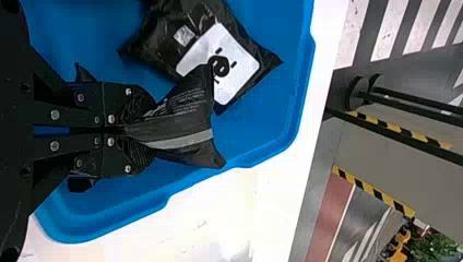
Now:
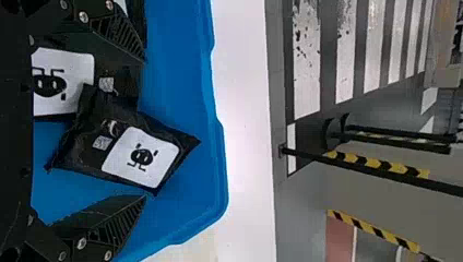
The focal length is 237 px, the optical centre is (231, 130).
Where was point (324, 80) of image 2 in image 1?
[366, 32]
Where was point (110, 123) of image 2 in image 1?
[198, 13]
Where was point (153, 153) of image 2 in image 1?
[231, 64]
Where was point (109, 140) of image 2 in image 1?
[192, 34]
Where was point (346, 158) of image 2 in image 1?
[368, 119]
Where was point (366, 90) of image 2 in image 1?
[406, 51]
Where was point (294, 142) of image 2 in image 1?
hidden
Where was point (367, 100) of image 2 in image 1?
[403, 63]
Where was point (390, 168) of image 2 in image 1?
[411, 136]
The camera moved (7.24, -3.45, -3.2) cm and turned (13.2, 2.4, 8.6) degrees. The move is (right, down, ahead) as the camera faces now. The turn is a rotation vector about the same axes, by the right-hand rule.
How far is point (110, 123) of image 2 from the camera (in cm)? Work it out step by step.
Same point in image 1: (198, 13)
Lens distortion: small
With the camera's turn undone = (198, 13) rotated by (-13.2, -2.4, -8.6) degrees = (179, 80)
Shift in x = 179 - 110 = 69 px
Pixels from centre = 179 - 231 = -52 px
Depth = (focal length * move right - pixels from centre * move ahead) / shift = (237 * 7.24 - (-52) * (-3.2)) / 69 = (1715.88 - 166.4) / 69 = 1549.48 / 69 = 22.5 cm
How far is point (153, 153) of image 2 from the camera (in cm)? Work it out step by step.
Same point in image 1: (231, 64)
Lens distortion: small
With the camera's turn undone = (231, 64) rotated by (-13.2, -2.4, -8.6) degrees = (216, 121)
Shift in x = 216 - 153 = 63 px
Pixels from centre = 216 - 231 = -15 px
Depth = (focal length * move right - pixels from centre * move ahead) / shift = (237 * 7.24 - (-15) * (-3.2)) / 63 = (1715.88 - 48) / 63 = 1667.88 / 63 = 26.5 cm
